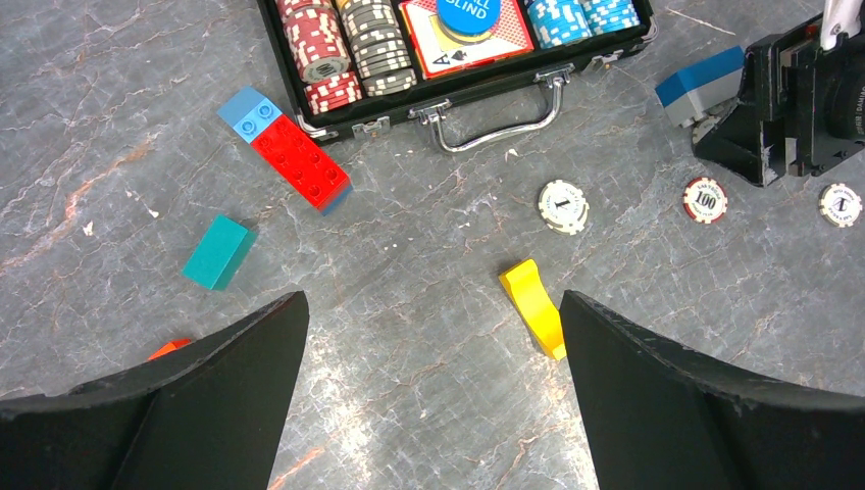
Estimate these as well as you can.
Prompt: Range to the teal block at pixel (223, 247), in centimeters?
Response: ~31.4 centimeters

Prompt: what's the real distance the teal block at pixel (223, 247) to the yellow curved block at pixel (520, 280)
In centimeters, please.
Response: ~21.8 centimeters

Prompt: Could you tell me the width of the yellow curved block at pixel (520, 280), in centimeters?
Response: ~2.6 centimeters

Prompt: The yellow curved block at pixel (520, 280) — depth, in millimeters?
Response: ~335 millimeters

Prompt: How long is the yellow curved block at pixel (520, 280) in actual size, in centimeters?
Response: ~7.7 centimeters

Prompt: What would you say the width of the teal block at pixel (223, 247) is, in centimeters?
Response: ~3.1 centimeters

